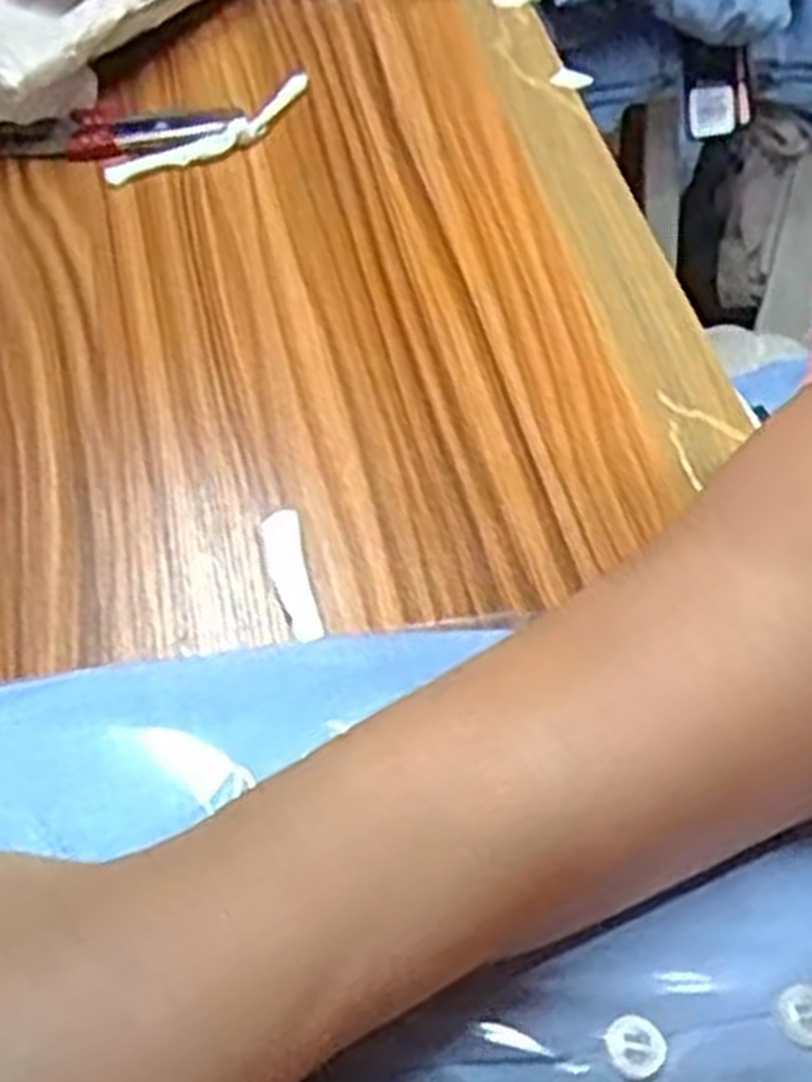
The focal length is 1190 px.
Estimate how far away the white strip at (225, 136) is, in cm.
49.5
